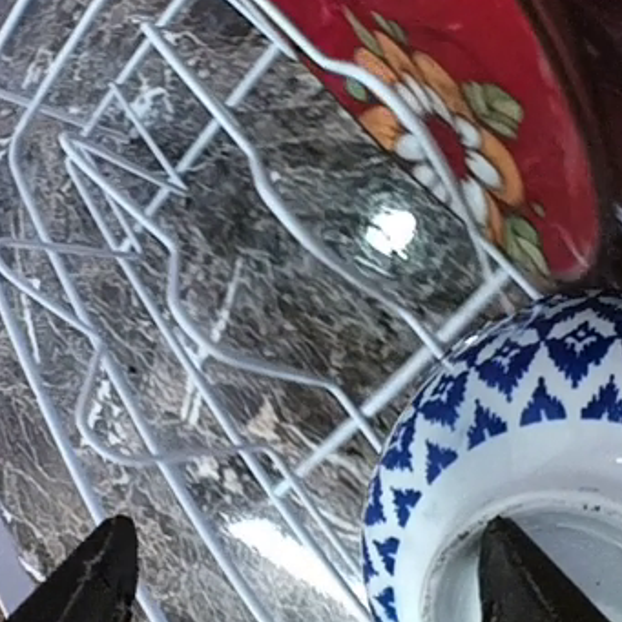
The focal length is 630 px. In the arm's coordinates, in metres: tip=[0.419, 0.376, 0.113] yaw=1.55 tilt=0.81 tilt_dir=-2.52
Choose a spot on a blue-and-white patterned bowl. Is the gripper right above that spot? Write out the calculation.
Blue-and-white patterned bowl: pixel (619, 422)
Spot straight below the gripper: (381, 516)
Gap right in the picture ≈ 0.047 m
Gap up in the picture ≈ 0.020 m
Picture right, in the arm's axes = (cos(yaw), sin(yaw)) = (cos(1.55), sin(1.55)) = (0.021, 1.000)
Picture up, in the arm's axes = (-sin(yaw), cos(yaw)) = (-1.000, 0.021)
Move = gap right * picture right + gap up * picture up = 0.047 * (0.021, 1.000) + 0.020 * (-1.000, 0.021) = (-0.019, 0.047) m
Target = tip + move = (0.419, 0.376) + (-0.019, 0.047) = (0.400, 0.423) m
Length of the move = sqrt((-0.019)^2 + 0.047^2) = 0.051 m
Lined up (within 0.02 m)? 0.051 >= 0.02, so no
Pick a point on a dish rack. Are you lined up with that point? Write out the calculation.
Dish rack: pixel (124, 217)
Spot straight below the gripper: (381, 516)
Gap right in the picture ≈ -0.160 m
Gap up in the picture ≈ 0.091 m
Picture right, in the arm's axes = (cos(yaw), sin(yaw)) = (cos(1.55), sin(1.55)) = (0.021, 1.000)
Picture up, in the arm's axes = (-sin(yaw), cos(yaw)) = (-1.000, 0.021)
Move = gap right * picture right + gap up * picture up = -0.160 * (0.021, 1.000) + 0.091 * (-1.000, 0.021) = (-0.094, -0.158) m
Target = tip + move = (0.419, 0.376) + (-0.094, -0.158) = (0.325, 0.218) m
Length of the move = sqrt((-0.094)^2 + (-0.158)^2) = 0.184 m
Lined up (within 0.02 m)? 0.184 >= 0.02, so no
